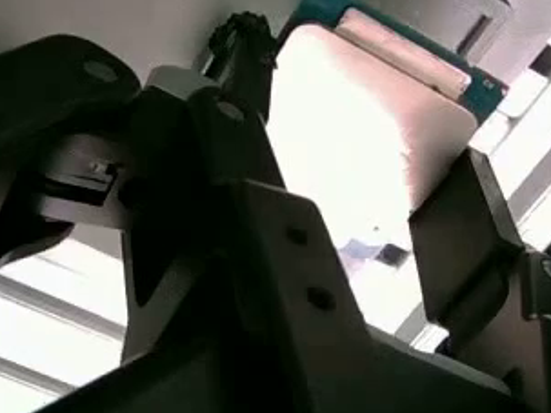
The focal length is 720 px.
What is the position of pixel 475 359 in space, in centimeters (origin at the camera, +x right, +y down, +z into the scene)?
(3.2, 2.4, 11.6)

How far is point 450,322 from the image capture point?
0.135 metres

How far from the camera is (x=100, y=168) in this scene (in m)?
0.107

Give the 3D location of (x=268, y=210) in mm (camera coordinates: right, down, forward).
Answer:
(-1, 0, 91)

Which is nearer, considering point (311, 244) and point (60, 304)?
point (311, 244)

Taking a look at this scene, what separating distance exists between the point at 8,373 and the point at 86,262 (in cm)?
7.1

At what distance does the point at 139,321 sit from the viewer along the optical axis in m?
0.106

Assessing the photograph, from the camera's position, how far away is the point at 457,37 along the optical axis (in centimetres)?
17.5

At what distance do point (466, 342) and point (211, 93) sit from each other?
0.060 m

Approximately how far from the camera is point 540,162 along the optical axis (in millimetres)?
214

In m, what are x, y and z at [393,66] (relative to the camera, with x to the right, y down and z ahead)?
(0.023, -0.027, 0.138)

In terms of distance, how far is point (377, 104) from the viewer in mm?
142

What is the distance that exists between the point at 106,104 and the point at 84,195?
0.56 inches

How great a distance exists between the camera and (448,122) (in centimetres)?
14.4

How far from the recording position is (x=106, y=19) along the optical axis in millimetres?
190

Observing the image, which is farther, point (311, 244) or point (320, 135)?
point (320, 135)

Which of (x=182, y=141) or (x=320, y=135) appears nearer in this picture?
(x=182, y=141)

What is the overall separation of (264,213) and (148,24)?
0.116m

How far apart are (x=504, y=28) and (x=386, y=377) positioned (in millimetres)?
134

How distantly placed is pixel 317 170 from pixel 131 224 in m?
0.051

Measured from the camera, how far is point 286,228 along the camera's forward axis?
90 millimetres

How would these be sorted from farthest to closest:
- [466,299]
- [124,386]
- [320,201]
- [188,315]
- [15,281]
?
[15,281]
[320,201]
[466,299]
[188,315]
[124,386]

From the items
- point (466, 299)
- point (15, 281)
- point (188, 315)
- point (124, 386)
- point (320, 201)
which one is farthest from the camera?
point (15, 281)
